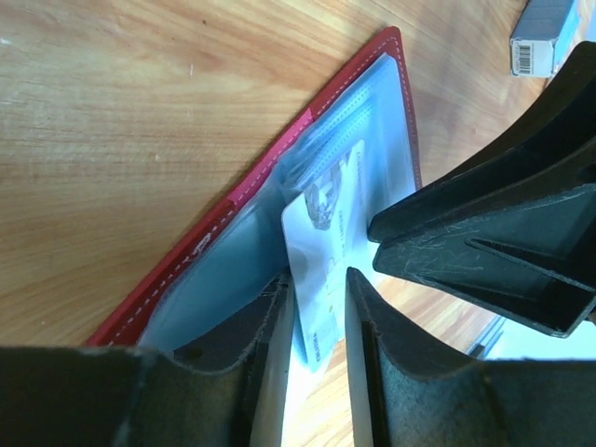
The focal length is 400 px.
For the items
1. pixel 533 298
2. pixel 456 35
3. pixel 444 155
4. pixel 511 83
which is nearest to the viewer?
pixel 533 298

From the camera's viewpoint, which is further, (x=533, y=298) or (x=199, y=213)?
(x=533, y=298)

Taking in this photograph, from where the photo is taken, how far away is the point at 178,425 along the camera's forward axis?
0.136 ft

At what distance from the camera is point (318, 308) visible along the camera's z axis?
0.532 feet

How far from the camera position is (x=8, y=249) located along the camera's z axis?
8.3 centimetres

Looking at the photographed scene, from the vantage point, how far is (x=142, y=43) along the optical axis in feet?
0.30

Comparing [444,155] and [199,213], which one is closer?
[199,213]

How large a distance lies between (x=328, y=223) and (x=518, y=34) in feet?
0.82

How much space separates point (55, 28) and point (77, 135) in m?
0.02

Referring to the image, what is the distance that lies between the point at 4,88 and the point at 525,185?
0.14 metres

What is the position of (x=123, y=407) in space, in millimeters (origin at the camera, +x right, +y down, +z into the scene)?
(-13, 14, 31)

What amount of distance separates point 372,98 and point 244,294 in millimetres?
89

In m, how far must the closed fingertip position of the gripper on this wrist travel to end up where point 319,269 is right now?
0.005

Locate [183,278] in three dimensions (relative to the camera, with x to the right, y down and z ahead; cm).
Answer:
(-3.3, 1.6, 11.8)

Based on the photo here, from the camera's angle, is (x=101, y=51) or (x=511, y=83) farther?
(x=511, y=83)

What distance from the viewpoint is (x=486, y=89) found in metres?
0.28

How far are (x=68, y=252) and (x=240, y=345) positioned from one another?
46 millimetres

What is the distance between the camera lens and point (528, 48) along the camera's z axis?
0.950 feet

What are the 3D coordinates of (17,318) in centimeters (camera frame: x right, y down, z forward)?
(-5.9, 2.0, 8.8)

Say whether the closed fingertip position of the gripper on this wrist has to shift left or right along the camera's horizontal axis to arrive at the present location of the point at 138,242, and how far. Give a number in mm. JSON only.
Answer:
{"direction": "left", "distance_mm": 48}

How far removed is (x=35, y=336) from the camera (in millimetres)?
92

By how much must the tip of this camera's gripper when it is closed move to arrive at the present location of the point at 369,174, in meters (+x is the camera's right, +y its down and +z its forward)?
(0.022, -0.039, 0.019)

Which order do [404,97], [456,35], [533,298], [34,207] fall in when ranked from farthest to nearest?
[456,35] > [404,97] > [533,298] > [34,207]

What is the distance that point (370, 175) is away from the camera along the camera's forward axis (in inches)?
6.67

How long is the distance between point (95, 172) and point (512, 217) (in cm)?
13.1

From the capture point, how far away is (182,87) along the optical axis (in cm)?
10.2

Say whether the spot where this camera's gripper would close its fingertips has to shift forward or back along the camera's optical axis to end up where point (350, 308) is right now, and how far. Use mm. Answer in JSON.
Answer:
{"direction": "back", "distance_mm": 18}
